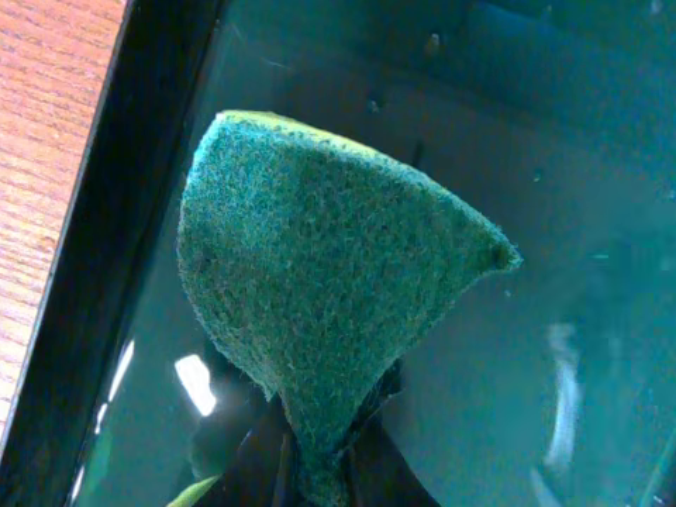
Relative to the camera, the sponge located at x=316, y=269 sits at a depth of 8.2 centimeters.
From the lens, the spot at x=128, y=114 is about 12.2 centimeters away.
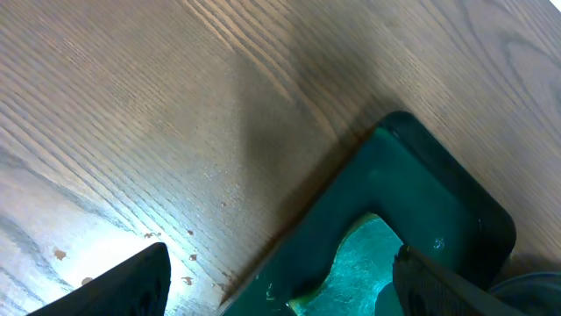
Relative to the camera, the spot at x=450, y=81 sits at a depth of 32.8 centimeters.
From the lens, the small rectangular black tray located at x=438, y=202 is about 30.6 centimeters away.
